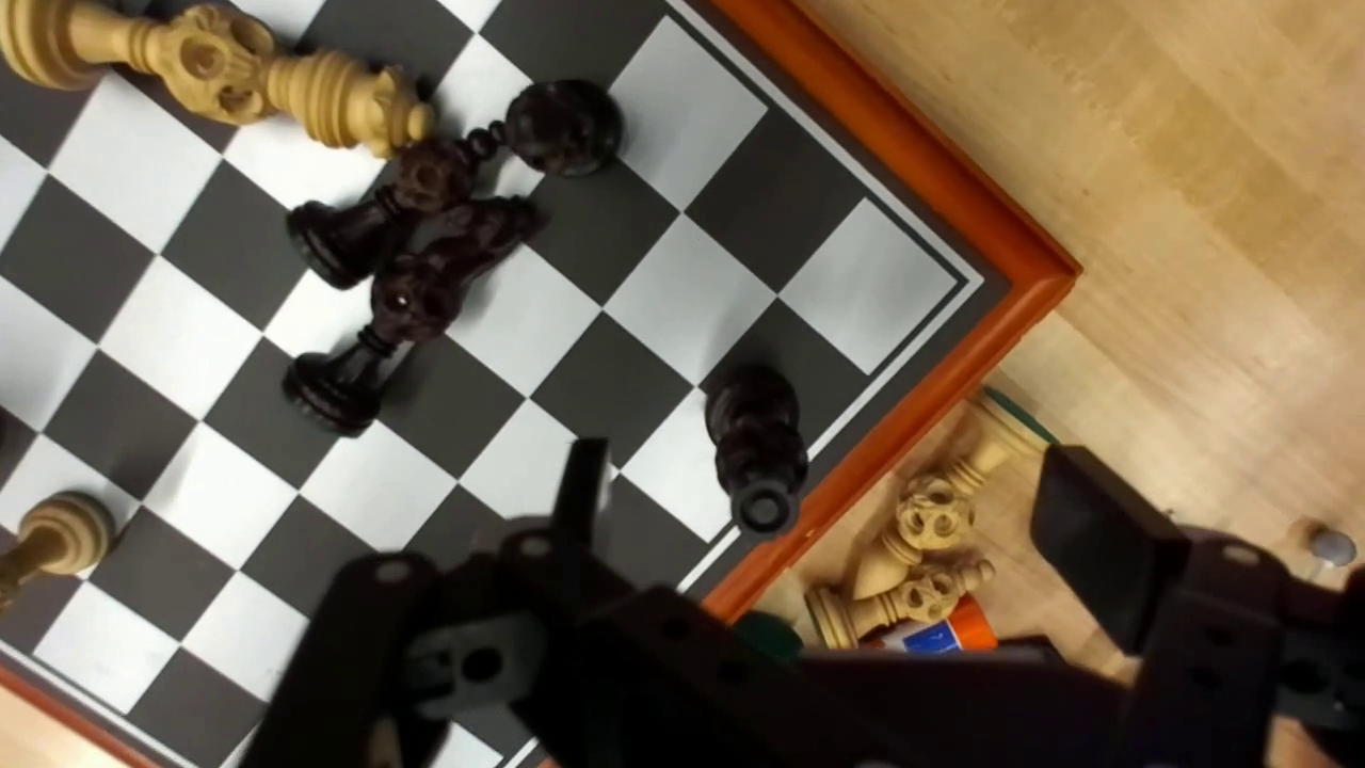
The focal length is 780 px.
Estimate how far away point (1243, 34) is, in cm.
24.3
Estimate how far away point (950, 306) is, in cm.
24.9
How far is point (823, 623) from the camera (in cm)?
27.7
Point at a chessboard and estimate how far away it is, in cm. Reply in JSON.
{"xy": [747, 249], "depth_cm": 24.7}
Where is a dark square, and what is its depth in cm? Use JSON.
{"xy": [115, 425], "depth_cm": 27.1}
